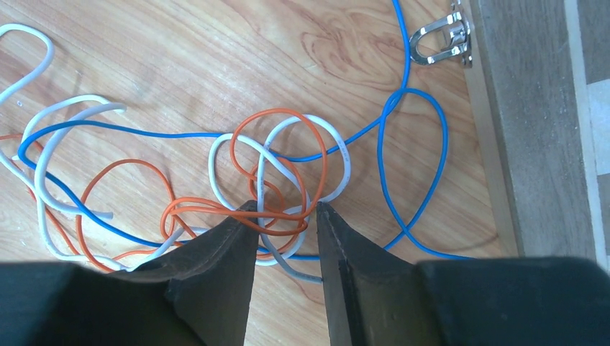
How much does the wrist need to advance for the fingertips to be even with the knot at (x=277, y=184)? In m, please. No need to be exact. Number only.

0.01

